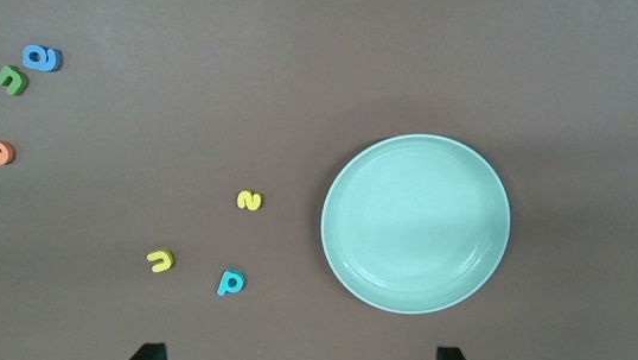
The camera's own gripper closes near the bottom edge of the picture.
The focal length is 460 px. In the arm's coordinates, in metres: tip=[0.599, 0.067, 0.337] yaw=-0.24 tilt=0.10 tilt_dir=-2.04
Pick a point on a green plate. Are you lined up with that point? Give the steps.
Green plate: at (415, 225)
Going straight down, the gripper lands at: (329, 178)
Error right in the image: about 0.094 m
Error up in the image: about -0.052 m
Image right, in the arm's axes = (cos(yaw), sin(yaw)) = (cos(-0.24), sin(-0.24)) = (0.971, -0.238)
Image up, in the arm's axes = (-sin(yaw), cos(yaw)) = (0.238, 0.971)
Move = error right * image right + error up * image up = 0.094 * (0.971, -0.238) + (-0.052) * (0.238, 0.971) = (0.079, -0.073) m
Goal = tip + move = (0.599, 0.067) + (0.079, -0.073) = (0.678, -0.006) m
Length of the move = sqrt(0.079^2 + (-0.073)^2) = 0.108 m
Lined up (within 0.02 m)? 0.108 >= 0.02, so no
